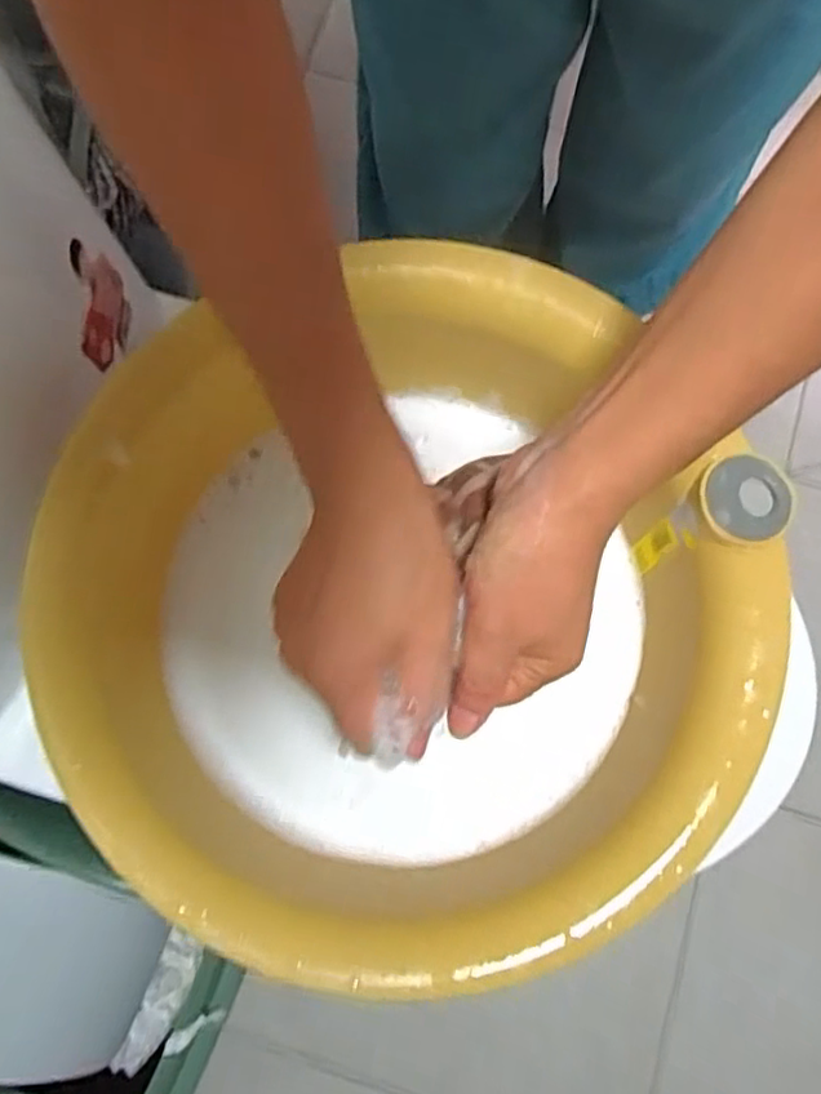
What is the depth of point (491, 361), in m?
0.37
